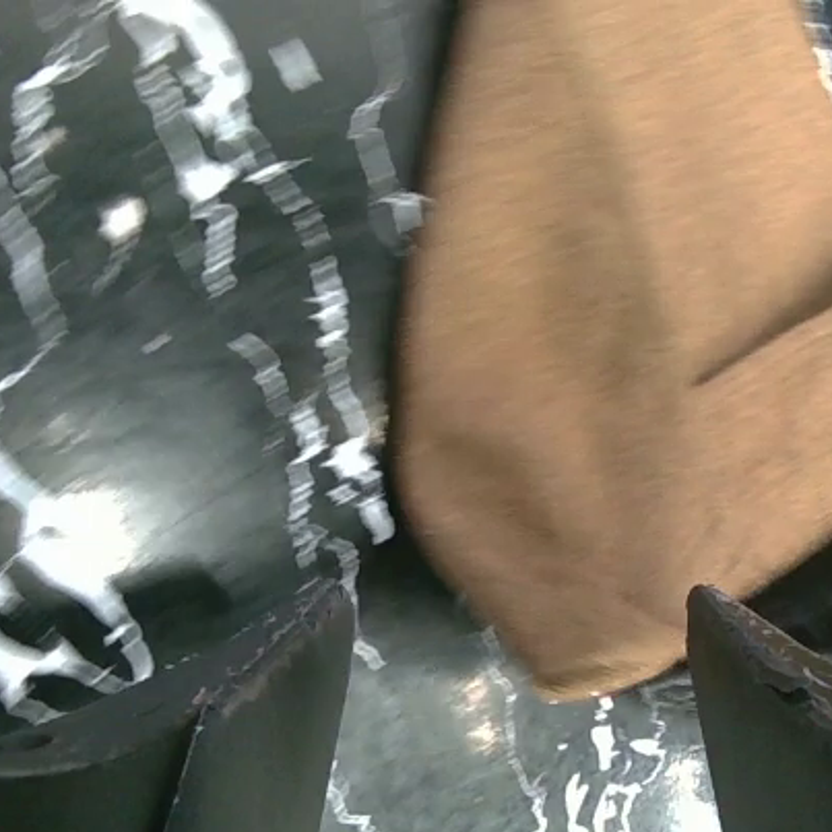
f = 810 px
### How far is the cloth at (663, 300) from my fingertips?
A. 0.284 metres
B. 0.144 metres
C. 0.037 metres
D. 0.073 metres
B

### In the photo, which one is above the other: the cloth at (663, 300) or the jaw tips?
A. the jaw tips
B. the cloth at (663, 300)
B

